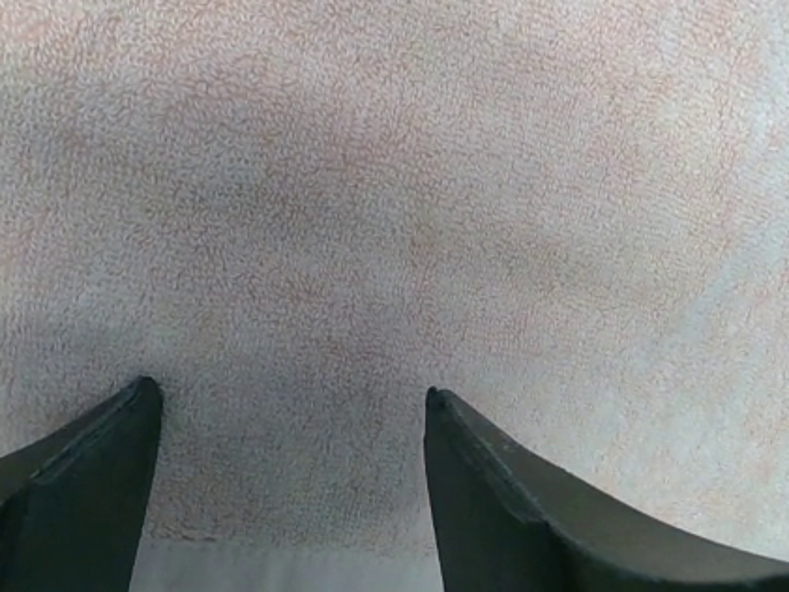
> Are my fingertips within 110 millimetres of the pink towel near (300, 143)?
Yes.
